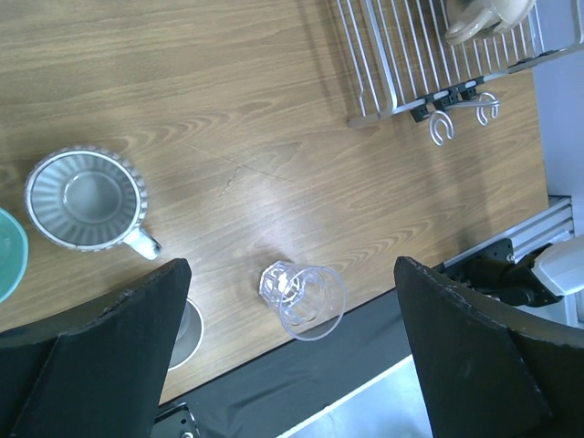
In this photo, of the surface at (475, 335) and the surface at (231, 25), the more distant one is the surface at (231, 25).
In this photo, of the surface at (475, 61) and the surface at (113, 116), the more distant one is the surface at (475, 61).
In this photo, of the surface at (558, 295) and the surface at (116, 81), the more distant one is the surface at (558, 295).
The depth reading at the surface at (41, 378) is 6.3 cm.
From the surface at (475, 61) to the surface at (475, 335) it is 62.9 cm.
